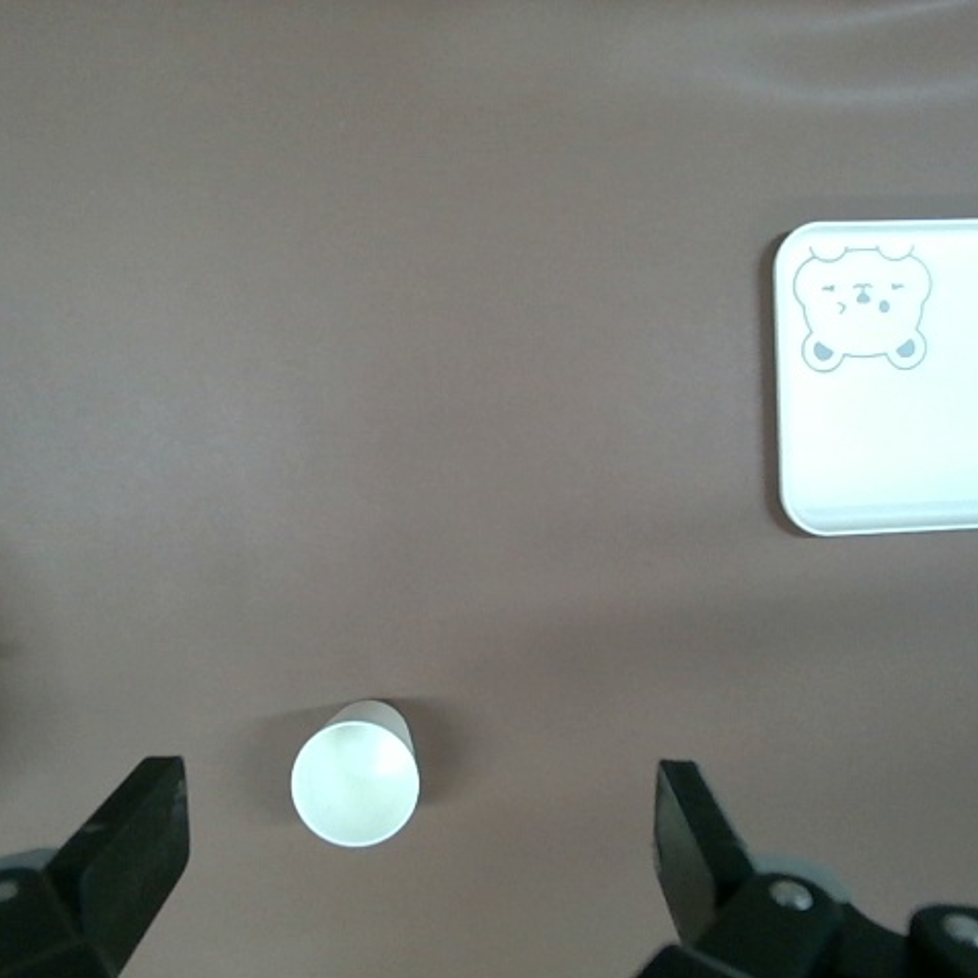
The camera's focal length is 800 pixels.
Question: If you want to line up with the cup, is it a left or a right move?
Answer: left

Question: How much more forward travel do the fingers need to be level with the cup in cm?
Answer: 30.0 cm

